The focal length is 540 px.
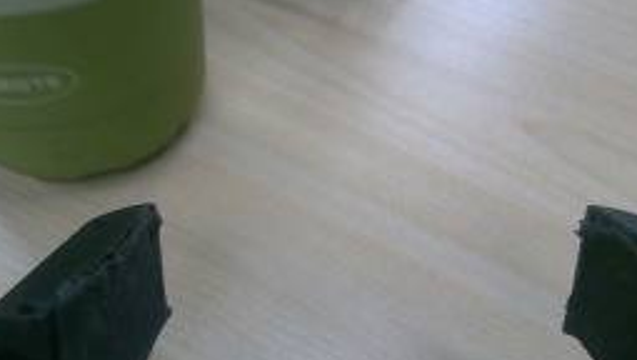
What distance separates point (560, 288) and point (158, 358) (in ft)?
0.324

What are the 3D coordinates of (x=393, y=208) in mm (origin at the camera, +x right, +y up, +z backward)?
(20, -8, -146)

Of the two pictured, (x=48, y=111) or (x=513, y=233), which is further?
(x=513, y=233)

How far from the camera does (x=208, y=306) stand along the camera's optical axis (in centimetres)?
12.5

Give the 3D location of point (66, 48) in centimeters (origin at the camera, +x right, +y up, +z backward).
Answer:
(-4.8, 2.5, -10.3)

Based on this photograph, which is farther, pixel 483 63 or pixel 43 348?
pixel 483 63

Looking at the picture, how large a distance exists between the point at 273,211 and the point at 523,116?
8.6 cm

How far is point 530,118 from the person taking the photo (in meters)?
0.171

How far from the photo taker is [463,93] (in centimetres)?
17.5

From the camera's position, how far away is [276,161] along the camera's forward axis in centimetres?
15.2

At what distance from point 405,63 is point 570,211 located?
0.069 metres

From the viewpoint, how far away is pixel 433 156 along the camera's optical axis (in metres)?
0.158

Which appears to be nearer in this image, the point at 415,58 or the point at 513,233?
the point at 513,233

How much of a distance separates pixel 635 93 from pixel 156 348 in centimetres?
17.0

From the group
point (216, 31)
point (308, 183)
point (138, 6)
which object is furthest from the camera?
point (216, 31)

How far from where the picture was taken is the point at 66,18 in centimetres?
9.8

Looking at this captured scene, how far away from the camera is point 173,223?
0.137 metres

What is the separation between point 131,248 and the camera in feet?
0.267

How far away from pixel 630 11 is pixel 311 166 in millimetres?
150

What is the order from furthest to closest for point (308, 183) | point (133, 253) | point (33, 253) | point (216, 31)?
point (216, 31) > point (308, 183) > point (33, 253) > point (133, 253)

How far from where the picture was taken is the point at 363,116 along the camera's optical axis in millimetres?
165

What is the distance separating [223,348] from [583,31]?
17.1 centimetres

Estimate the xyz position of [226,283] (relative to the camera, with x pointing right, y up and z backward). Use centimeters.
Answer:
(-2.2, -2.5, -12.9)
